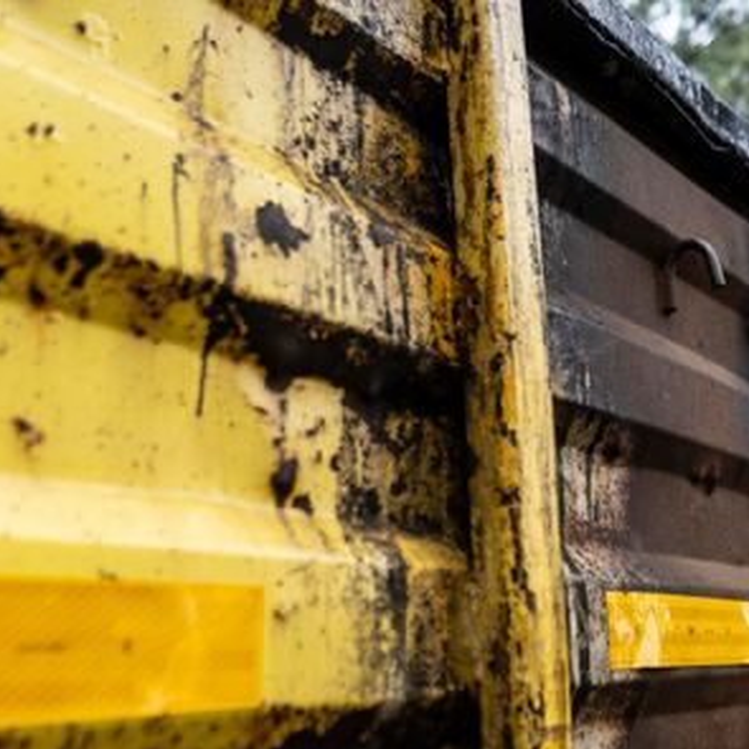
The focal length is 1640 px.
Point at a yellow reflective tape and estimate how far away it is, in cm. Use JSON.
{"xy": [689, 630], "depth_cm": 116.2}
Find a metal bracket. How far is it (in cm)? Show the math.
Pixel: (671, 272)
Edges: (661, 295), (712, 247)
Apparent size = sqrt((712 - 661)^2 + (295 - 247)^2) = 70 px
Physical size: about 5.4 cm
Depth = focal length * physical size / apparent size = 1640 * 5.4 / 70 = 126.5 cm
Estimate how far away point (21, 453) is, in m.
0.809
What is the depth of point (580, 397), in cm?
110.5
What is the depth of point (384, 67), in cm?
100.9
